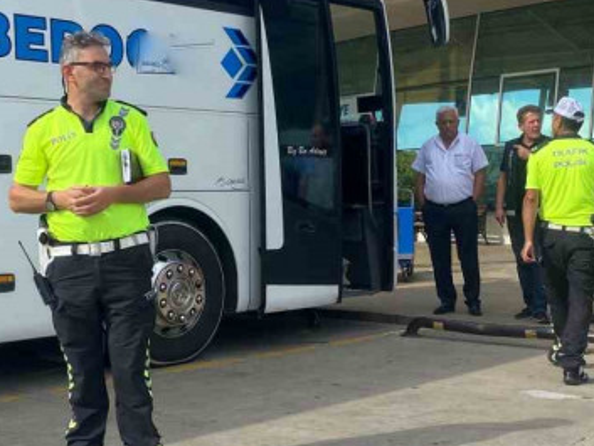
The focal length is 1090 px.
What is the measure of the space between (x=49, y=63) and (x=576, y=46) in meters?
14.0

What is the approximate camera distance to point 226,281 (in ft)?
27.0

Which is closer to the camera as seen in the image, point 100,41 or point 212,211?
point 100,41

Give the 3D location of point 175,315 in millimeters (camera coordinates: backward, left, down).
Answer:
(-7860, 877, 672)

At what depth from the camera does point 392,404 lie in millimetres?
6640

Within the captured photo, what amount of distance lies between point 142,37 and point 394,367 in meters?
2.98

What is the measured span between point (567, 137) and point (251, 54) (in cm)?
247

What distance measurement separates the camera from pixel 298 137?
8.51 metres

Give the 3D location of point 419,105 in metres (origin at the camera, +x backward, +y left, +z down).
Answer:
(-22.25, -2.51, -2.40)

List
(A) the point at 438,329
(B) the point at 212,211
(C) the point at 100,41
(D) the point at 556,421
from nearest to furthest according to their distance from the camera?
1. (C) the point at 100,41
2. (D) the point at 556,421
3. (B) the point at 212,211
4. (A) the point at 438,329

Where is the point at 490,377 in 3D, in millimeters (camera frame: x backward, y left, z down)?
(-7539, -1354, 1084)

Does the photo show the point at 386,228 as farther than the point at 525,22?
No

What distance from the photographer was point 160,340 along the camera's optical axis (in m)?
7.89

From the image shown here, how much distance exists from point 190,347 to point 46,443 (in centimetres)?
242

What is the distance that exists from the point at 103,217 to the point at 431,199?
5896mm

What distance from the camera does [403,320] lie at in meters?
10.3

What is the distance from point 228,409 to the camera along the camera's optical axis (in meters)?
6.53

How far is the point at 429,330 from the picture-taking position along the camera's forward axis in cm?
975

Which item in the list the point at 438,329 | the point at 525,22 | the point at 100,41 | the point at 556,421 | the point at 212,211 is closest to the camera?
the point at 100,41

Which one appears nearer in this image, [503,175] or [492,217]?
[503,175]

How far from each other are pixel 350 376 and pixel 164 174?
10.8ft

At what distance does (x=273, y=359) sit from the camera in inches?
331

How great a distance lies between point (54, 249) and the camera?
4692mm
